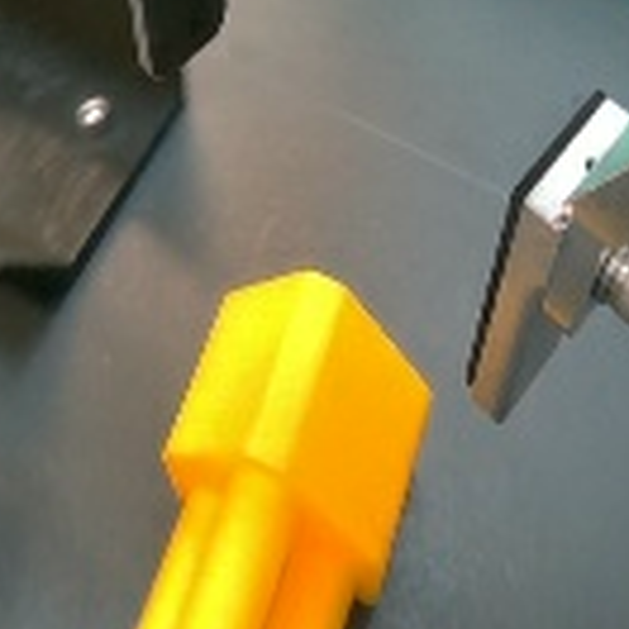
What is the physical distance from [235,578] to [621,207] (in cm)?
10.4

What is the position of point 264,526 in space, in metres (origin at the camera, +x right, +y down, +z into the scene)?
(-0.012, 0.037, 0.171)

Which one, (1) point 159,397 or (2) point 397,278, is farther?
(2) point 397,278

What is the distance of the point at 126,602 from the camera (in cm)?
21.3

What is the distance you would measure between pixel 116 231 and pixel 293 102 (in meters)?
0.08

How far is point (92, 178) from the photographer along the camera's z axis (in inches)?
10.69

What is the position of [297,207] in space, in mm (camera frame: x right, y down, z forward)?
(-6, -30, 278)

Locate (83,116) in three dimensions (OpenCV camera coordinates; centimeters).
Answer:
(-8.8, -5.6, 27.9)

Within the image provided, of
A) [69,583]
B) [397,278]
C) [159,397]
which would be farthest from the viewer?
[397,278]

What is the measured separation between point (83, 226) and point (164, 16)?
10.8 centimetres

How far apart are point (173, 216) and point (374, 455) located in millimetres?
121

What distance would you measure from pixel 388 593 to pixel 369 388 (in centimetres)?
5.6

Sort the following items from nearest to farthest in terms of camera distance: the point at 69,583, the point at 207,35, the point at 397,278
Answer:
the point at 207,35 < the point at 69,583 < the point at 397,278

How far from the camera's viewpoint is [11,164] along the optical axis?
0.895 feet

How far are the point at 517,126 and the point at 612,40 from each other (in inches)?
2.46

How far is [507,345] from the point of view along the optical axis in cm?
12.8

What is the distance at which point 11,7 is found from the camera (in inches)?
11.94

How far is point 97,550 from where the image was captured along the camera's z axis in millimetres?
219

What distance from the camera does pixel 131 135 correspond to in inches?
11.08

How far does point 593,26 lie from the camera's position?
1.077 feet

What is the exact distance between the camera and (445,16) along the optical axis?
0.33m

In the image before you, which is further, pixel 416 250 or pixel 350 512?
pixel 416 250
